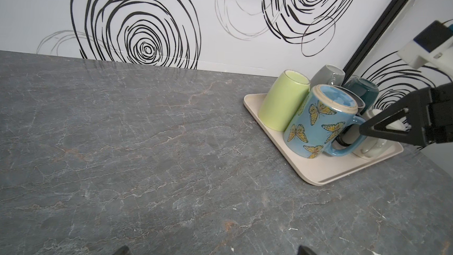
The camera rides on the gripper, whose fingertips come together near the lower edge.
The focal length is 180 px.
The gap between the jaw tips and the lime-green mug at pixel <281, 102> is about 0.349 m.
